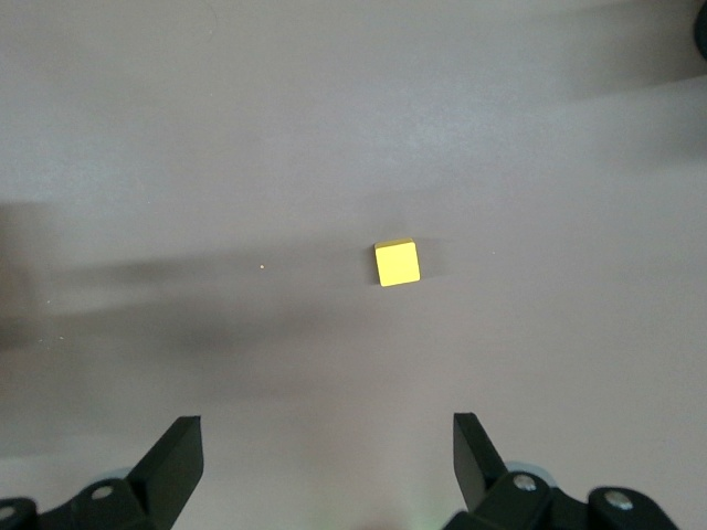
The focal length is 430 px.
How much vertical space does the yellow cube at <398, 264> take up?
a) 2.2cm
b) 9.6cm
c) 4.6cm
c

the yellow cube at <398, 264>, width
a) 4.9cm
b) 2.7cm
a

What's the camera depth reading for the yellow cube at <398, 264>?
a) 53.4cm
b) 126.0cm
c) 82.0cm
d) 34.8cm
a

